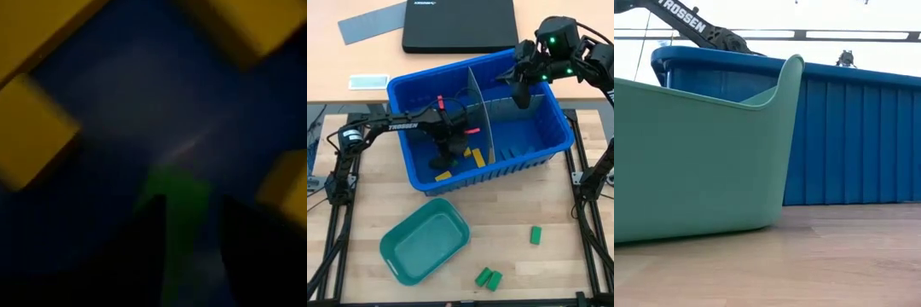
1. how far in front of the tool tip is the green block at (177, 202), along the approach
30 millimeters.
2. distance left right from fingers to the green block at (177, 202)?
Left: 4 millimeters.
